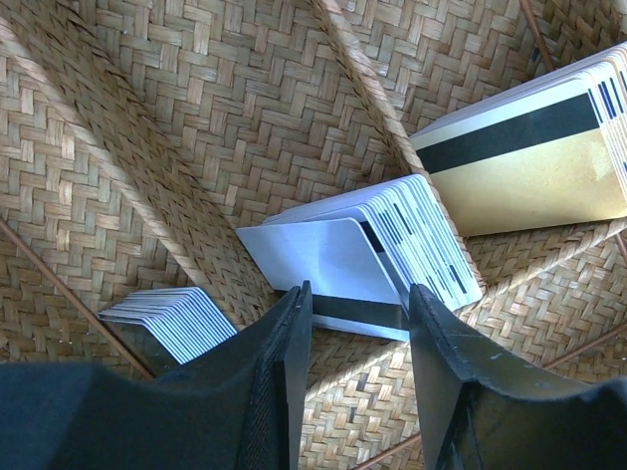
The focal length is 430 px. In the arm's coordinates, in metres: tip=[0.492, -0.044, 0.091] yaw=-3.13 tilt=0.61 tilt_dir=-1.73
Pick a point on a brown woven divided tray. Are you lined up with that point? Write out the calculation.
Brown woven divided tray: at (148, 119)
Where the gripper would land if lowered vertically: (354, 279)
Error right in the image ~ -0.084 m
Error up in the image ~ 0.059 m
Image right, in the arm's axes = (cos(yaw), sin(yaw)) = (cos(-3.13), sin(-3.13)) = (-1.000, -0.012)
Image up, in the arm's axes = (-sin(yaw), cos(yaw)) = (0.012, -1.000)
Move = error right * image right + error up * image up = -0.084 * (-1.000, -0.012) + 0.059 * (0.012, -1.000) = (0.085, -0.058) m
New position = tip + move = (0.492, -0.044) + (0.085, -0.058) = (0.577, -0.102) m
Length of the move = sqrt(0.085**2 + (-0.058)**2) = 0.103 m
Lined up (within 0.02 m)? 0.103 >= 0.02, so no
